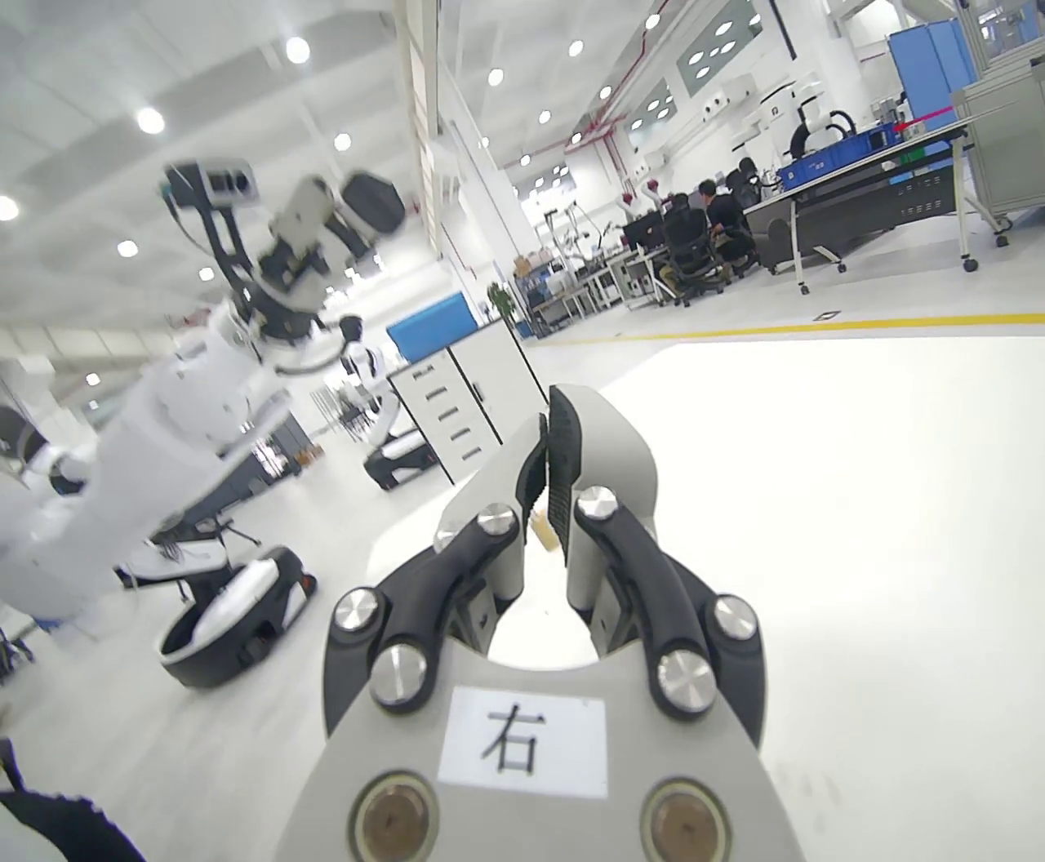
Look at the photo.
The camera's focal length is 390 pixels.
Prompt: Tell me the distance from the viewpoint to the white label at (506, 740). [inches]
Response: 2

